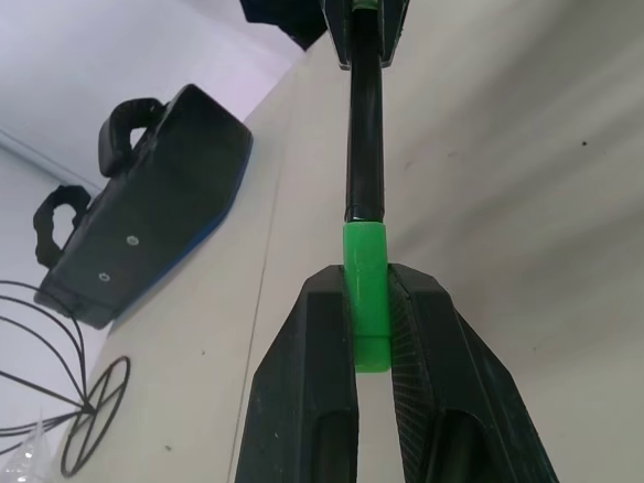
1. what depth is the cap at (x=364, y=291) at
The cap at (x=364, y=291) sits about 90 millimeters away.
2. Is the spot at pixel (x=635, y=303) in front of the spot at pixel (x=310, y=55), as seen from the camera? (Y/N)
Y.
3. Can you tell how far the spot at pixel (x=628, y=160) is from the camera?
153 millimeters, roughly.
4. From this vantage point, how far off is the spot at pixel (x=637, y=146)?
About 153 millimeters.
